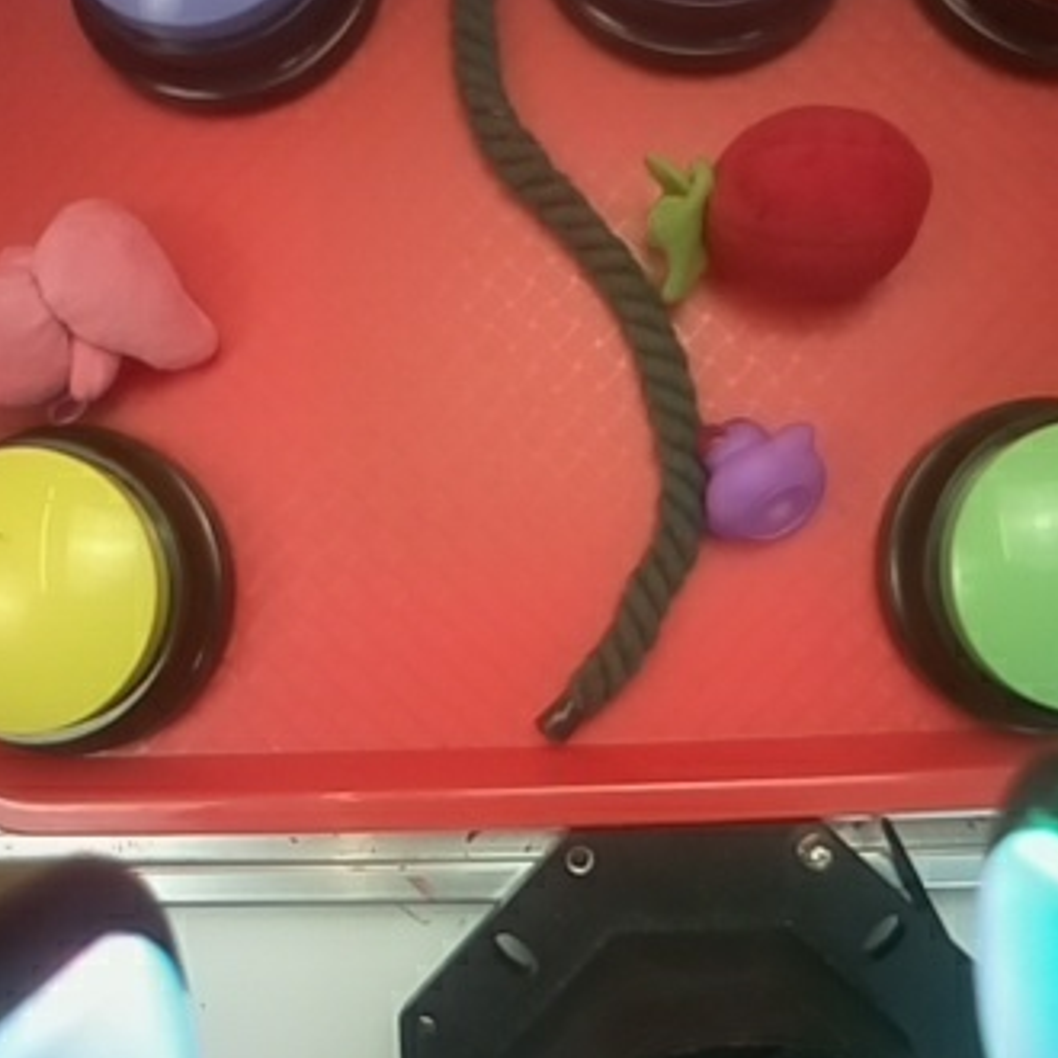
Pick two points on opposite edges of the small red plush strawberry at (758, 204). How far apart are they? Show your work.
Physical size ≈ 6.6 cm
Edges: (655, 206), (927, 201)
Size in the image = √((927 - 655)² + (206 - 201)²) = 272 px
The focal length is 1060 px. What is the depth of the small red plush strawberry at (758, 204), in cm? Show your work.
Distance = focal length × physical size / size in the image = 1060 × 6.6 / 272 = 25.7 cm
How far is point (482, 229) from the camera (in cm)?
28.8
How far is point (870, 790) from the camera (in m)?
0.270
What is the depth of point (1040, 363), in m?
0.288
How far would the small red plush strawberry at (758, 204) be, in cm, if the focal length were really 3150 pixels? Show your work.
Distance = focal length × physical size / size in the image = 3150 × 6.6 / 272 = 76.4 cm
